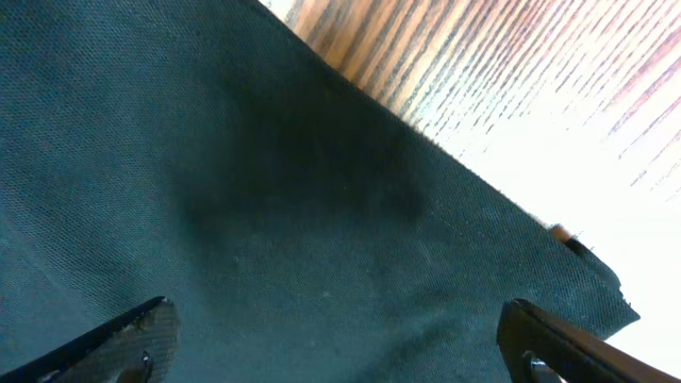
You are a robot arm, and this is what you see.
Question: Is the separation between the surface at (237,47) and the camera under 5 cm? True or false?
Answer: False.

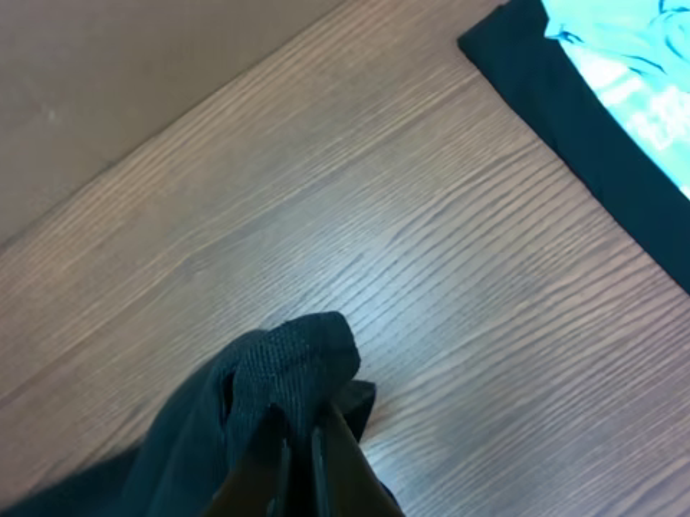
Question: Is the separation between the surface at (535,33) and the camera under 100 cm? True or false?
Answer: True.

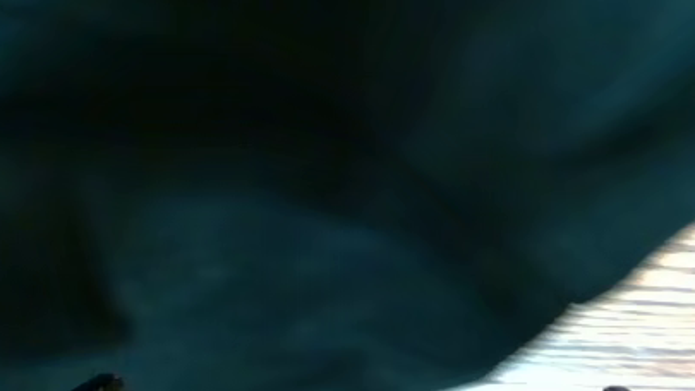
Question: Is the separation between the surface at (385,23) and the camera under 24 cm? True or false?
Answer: True.

